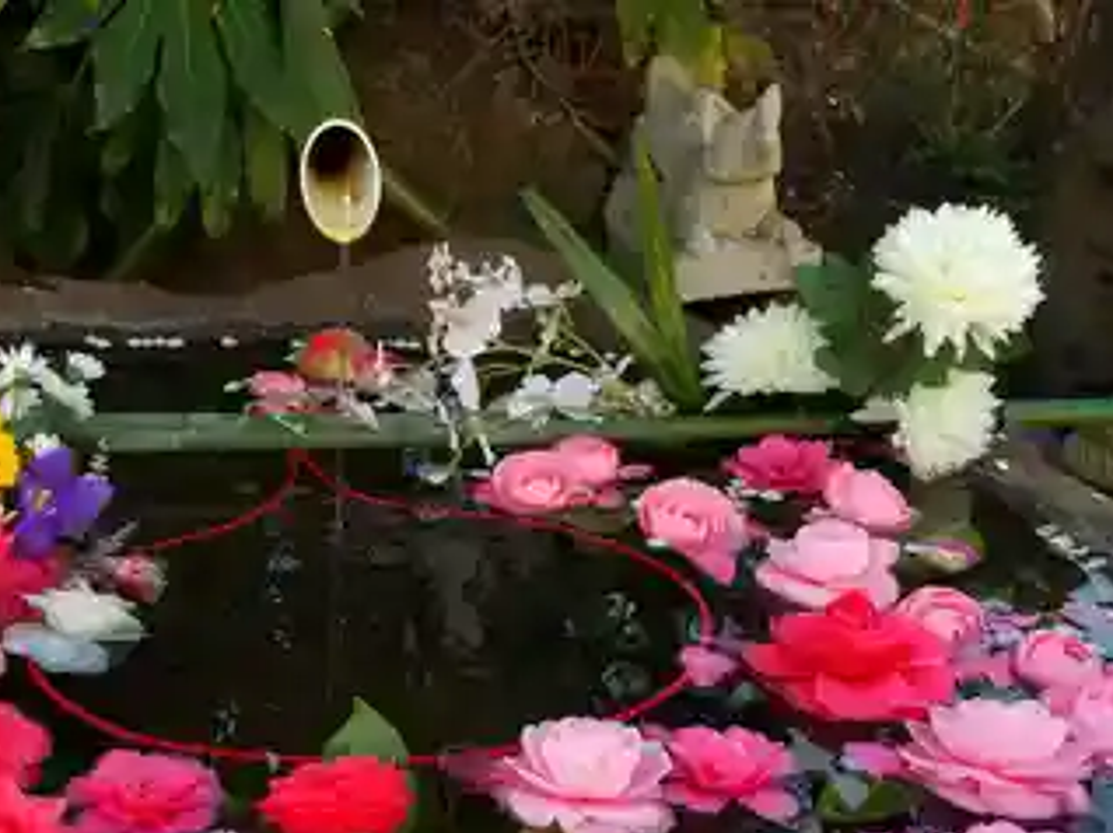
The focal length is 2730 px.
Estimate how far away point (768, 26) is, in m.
2.553
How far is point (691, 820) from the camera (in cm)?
117.2
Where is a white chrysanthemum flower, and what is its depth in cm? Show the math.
Pixel: (957, 278)
Opposite edges: (873, 257), (1041, 295)
Size in pixels = sqrt((1041 - 873)**2 + (295 - 257)**2) = 172 px
Actual size ~ 8.9 cm
Depth = focal length * actual size / size in pixels = 2730 * 8.9 / 172 = 141.3 cm
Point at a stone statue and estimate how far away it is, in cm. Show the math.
Pixel: (712, 187)
Opposite edges: (663, 57), (754, 292)
Size in pixels = sqrt((754 - 663)**2 + (292 - 57)**2) = 252 px
Actual size ~ 18.4 cm
Depth = focal length * actual size / size in pixels = 2730 * 18.4 / 252 = 199.3 cm
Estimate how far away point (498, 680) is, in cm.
128.6
